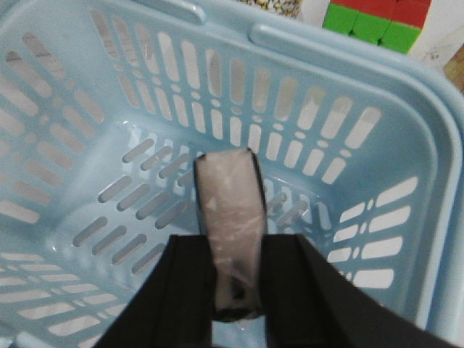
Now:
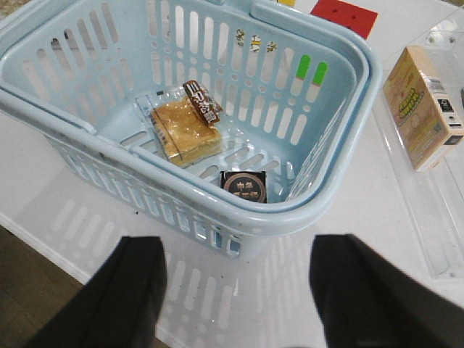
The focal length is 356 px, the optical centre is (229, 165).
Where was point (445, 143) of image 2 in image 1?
out of view
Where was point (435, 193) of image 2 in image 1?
out of view
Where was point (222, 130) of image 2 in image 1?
hidden
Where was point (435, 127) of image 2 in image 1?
out of view
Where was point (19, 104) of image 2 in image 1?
out of view
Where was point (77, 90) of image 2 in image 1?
[19, 161]
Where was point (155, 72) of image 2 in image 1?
[129, 95]
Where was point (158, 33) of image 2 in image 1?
[119, 56]
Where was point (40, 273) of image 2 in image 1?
hidden
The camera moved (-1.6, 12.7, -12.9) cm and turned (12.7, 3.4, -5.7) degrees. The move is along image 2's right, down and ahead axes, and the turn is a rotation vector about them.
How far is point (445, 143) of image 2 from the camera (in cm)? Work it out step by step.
Same point in image 1: out of view, so can't triangulate
Depth ≈ 42.8 cm
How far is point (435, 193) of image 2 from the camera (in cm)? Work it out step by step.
Same point in image 1: out of view, so can't triangulate
Depth ≈ 47.1 cm
